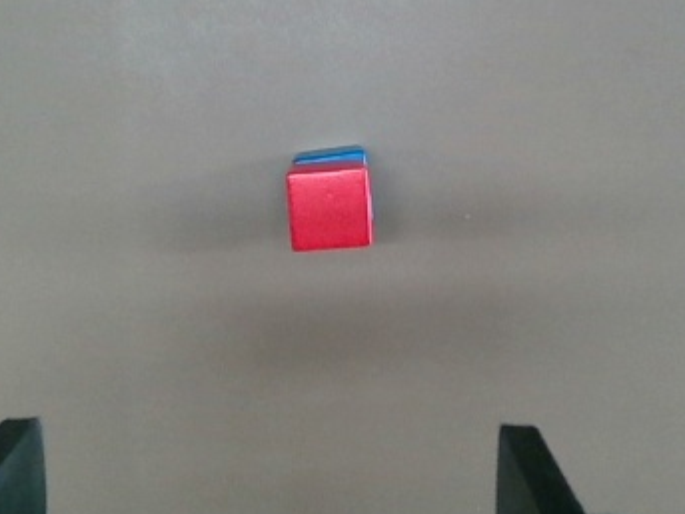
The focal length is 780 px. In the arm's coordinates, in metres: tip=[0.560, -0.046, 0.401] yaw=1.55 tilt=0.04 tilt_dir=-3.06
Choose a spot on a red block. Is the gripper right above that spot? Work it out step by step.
Red block: pixel (328, 207)
Spot straight below the gripper: (308, 218)
Error right in the picture ≈ 0.013 m
Error up in the picture ≈ 0.006 m
Picture right, in the arm's axes = (cos(yaw), sin(yaw)) = (cos(1.55), sin(1.55)) = (0.021, 1.000)
Picture up, in the arm's axes = (-sin(yaw), cos(yaw)) = (-1.000, 0.021)
Move = error right × picture right + error up × picture up = 0.013 × (0.021, 1.000) + 0.006 × (-1.000, 0.021) = (-0.006, 0.013) m
New position = tip + move = (0.560, -0.046) + (-0.006, 0.013) = (0.554, -0.033) m
Length of the move = √((-0.006)² + 0.013²) = 0.014 m
Lined up (within 0.02 m)? 0.014 < 0.02, so yes
